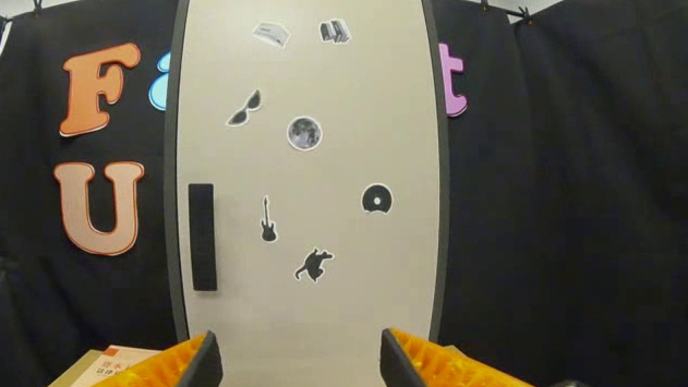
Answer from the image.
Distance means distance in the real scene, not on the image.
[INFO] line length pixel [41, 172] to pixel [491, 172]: 1.421 meters
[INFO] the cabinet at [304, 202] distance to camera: 0.401 meters
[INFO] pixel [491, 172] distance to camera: 1.142 meters
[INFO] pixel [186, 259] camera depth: 0.367 meters
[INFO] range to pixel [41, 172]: 0.763 meters
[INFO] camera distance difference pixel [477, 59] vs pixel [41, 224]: 0.384 meters
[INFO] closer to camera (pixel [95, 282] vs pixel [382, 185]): Pixel [382, 185]
